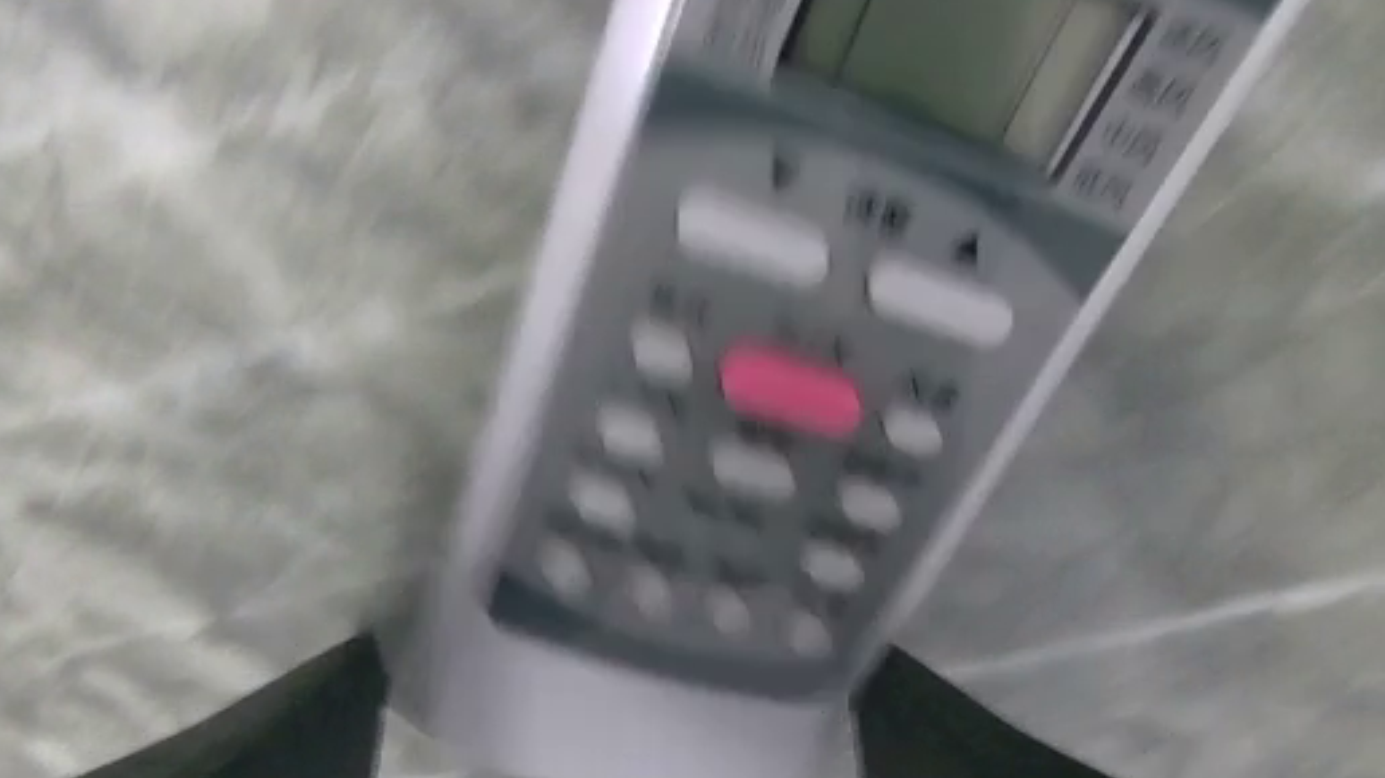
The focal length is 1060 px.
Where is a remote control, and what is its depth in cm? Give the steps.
Location: (763, 406)
Edge pixels: (581, 115), (1040, 408)
Span in pixels = √((1040 − 581)² + (408 − 115)²) = 545 px
Real span ≈ 5.2 cm
Depth = focal length × real span ÷ span in pixels = 1060 × 5.2 ÷ 545 = 10.1 cm
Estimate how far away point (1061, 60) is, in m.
0.087
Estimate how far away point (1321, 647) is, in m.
0.150
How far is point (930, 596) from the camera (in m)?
0.143
